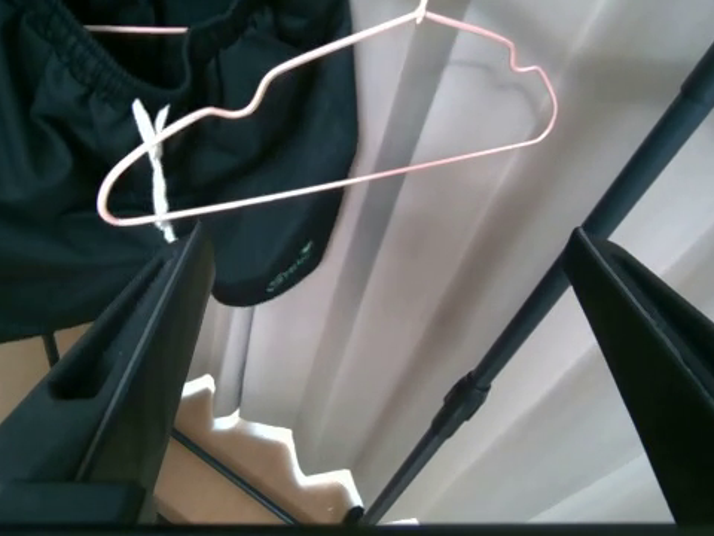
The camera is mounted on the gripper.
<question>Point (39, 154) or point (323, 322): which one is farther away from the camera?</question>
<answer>point (323, 322)</answer>
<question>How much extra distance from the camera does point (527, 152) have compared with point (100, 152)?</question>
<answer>approx. 9.8 cm</answer>
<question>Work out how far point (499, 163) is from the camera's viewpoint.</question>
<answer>approx. 54.5 cm</answer>
